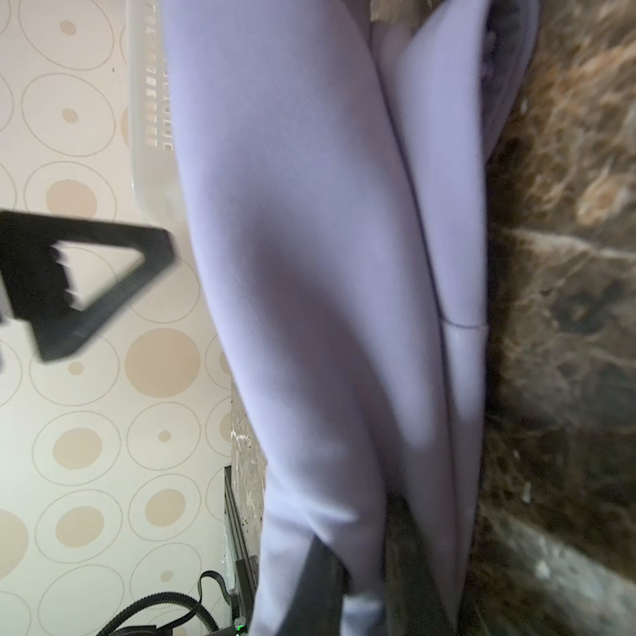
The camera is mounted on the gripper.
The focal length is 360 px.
Distance from the claw tips to the cloth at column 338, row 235 is estimated at 7 cm.
In image space, the end effector points at the white basket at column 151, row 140 after moving up.
The lateral correction needed for the white basket is to the left.
